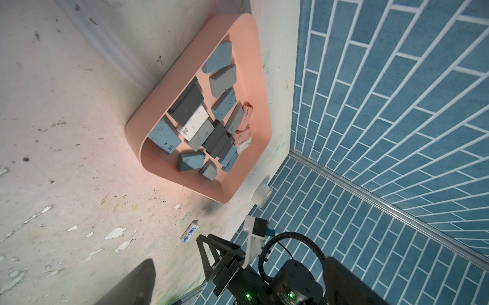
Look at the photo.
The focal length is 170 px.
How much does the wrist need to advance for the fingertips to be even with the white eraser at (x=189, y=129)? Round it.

16 centimeters.

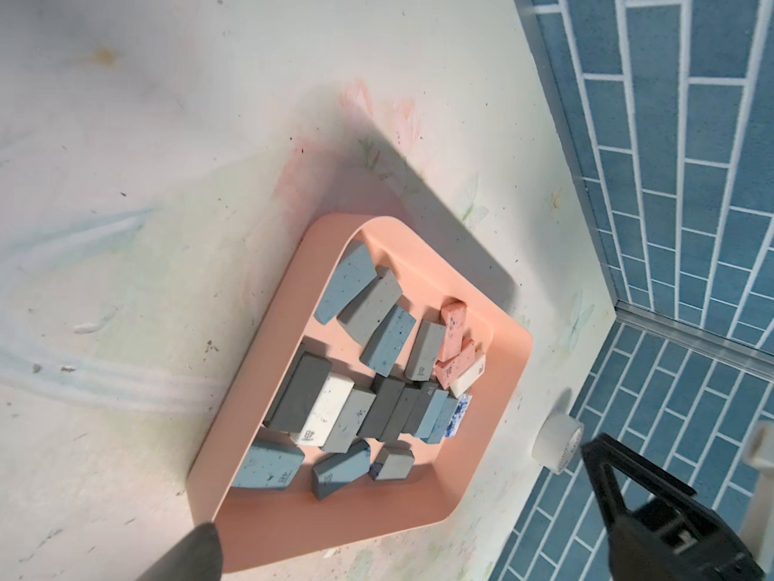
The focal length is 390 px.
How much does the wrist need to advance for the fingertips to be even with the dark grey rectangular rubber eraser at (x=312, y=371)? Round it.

13 centimeters.

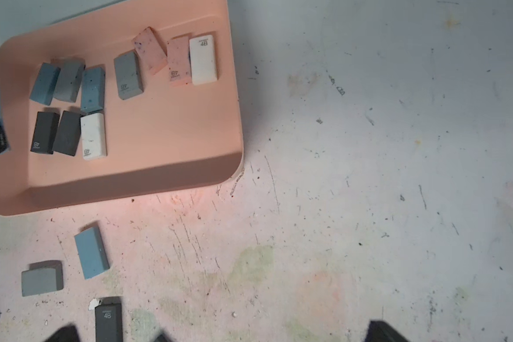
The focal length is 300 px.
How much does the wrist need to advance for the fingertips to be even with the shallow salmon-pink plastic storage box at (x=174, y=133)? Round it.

23 centimeters.

